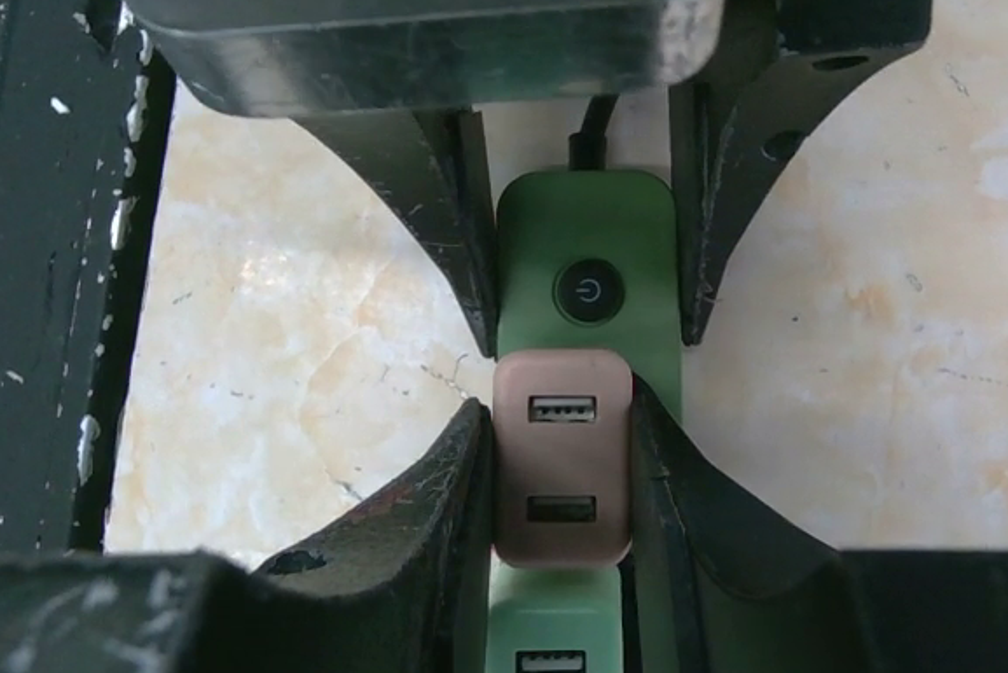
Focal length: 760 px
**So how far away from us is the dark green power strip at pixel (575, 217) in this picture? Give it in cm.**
19 cm.

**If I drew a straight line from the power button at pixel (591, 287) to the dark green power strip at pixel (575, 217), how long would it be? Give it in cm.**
2 cm.

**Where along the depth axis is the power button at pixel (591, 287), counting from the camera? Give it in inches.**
7 in.

